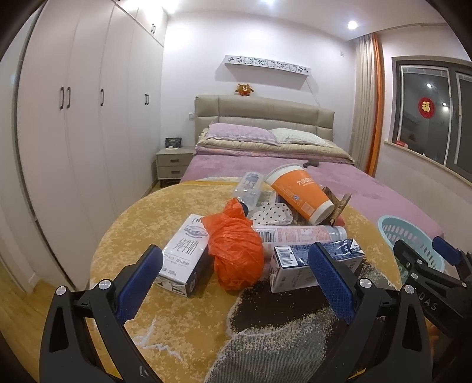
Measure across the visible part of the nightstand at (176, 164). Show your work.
Actual size: about 37.6 cm
Edge pixels: (175, 148), (177, 179)
Apparent size = sqrt((177 - 175)^2 + (179 - 148)^2) = 31 px
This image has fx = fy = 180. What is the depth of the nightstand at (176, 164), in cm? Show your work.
Distance = focal length * actual size / apparent size = 180 * 37.6 / 31 = 218.3 cm
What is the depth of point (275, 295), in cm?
20.9
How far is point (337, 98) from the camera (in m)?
2.151
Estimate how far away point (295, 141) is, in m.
1.753
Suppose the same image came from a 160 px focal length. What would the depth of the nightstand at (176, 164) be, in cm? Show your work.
Distance = focal length * actual size / apparent size = 160 * 37.6 / 31 = 194.1 cm
